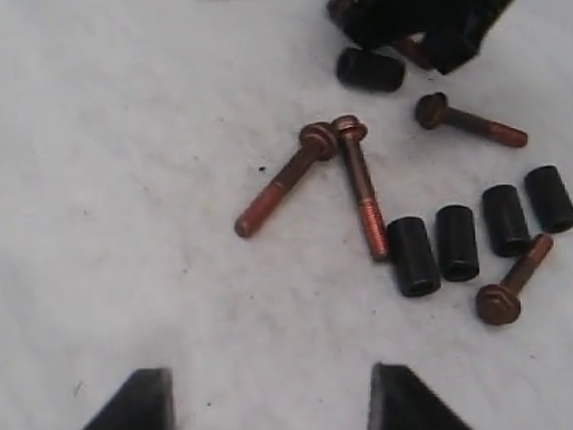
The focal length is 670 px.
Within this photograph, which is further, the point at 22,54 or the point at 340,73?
the point at 340,73

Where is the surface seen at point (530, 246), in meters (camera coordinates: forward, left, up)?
(0.352, -0.124, -0.016)

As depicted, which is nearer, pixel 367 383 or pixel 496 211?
pixel 367 383

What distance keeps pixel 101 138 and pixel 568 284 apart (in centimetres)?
25.2

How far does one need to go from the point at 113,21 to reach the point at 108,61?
0.088 feet

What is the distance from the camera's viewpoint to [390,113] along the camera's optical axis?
1.248 feet

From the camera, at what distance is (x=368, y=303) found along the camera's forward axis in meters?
0.305

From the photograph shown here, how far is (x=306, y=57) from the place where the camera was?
37.5 centimetres

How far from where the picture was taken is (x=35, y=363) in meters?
0.232

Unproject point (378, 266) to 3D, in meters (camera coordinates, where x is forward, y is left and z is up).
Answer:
(0.319, -0.043, -0.024)

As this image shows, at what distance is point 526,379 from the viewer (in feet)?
1.052

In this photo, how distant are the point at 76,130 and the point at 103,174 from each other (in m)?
0.024

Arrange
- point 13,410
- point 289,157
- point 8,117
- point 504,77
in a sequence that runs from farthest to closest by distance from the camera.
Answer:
point 504,77
point 289,157
point 8,117
point 13,410

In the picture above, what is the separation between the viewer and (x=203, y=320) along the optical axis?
0.267 m

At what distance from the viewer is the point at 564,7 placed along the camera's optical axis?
52.0 cm

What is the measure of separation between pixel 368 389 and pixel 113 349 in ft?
0.352

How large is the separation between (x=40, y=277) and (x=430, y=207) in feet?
0.654

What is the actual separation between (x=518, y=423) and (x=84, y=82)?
248mm

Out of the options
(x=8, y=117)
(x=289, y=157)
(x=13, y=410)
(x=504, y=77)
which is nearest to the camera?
(x=13, y=410)

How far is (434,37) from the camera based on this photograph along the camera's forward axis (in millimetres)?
340

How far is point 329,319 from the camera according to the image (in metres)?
0.293

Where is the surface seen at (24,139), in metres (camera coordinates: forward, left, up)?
(0.276, 0.108, 0.031)

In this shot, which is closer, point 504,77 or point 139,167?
point 139,167
